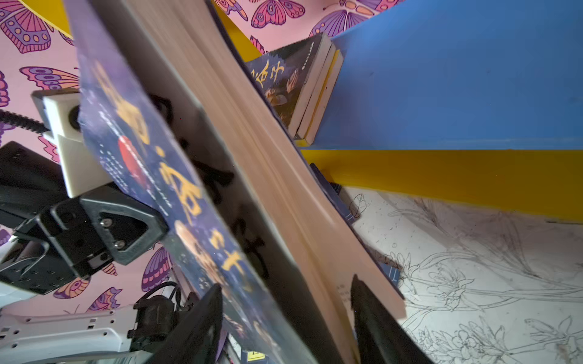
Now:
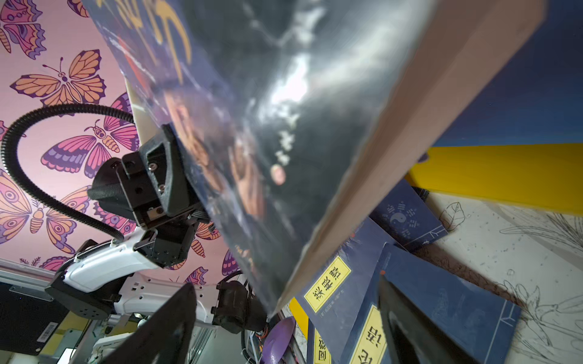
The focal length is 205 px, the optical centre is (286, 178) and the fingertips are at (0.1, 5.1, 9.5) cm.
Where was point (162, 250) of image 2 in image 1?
[44, 270]
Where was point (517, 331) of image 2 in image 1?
[398, 288]
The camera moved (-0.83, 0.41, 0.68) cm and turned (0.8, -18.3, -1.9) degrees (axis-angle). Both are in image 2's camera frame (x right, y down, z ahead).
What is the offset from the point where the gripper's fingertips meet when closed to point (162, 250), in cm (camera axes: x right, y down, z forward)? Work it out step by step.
Same point in image 1: (44, 270)
Lens distortion: small
Without the rotation = (44, 270) rotated by (-0.8, 18.3, 1.9) degrees = (158, 245)
Shift in y = 245 - 250 = -5 px, too small to triangulate
Estimated depth ≈ 28.2 cm
Right of the camera ≈ -17.1 cm
Down from the camera ≈ 9.3 cm
From the fingertips = (right, down, depth) - fingertips = (-17.1, 9.3, 28.2) - (0.1, 5.1, 9.5) = (-17.2, 4.2, 18.7) cm
Between the fingers? no
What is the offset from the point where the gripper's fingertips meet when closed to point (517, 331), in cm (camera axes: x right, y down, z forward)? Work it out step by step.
Same point in image 1: (398, 288)
Lens distortion: small
Without the rotation = (398, 288) rotated by (-0.8, 18.3, 1.9) degrees = (502, 330)
Shift in x = 502 - 517 = -15 px
Pixels from centre = 502 - 286 = 216 px
Depth = (focal length · move right - pixels from centre · move ahead) / shift = (205 · (-0.83) - 216 · 0.68) / (-15) = (-170.15 - 146.88) / (-15) = -317.03 / (-15) = 21.1 cm
Right of the camera ≈ 23.9 cm
Down from the camera ≈ 14.7 cm
From the fingertips = (right, down, depth) - fingertips = (23.9, 14.7, 21.1) - (0.1, 5.1, 9.5) = (23.8, 9.6, 11.6) cm
Between the fingers? no
